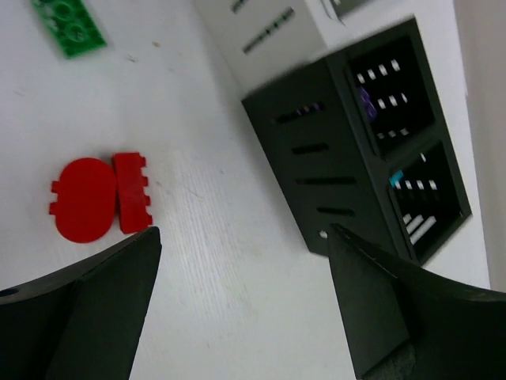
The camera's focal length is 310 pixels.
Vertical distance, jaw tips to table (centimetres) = 15.6
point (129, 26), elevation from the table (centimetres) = 0.0
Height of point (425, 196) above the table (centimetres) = 10.0
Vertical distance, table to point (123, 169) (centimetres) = 3.1
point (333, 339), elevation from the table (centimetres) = 0.0
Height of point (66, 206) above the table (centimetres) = 3.1
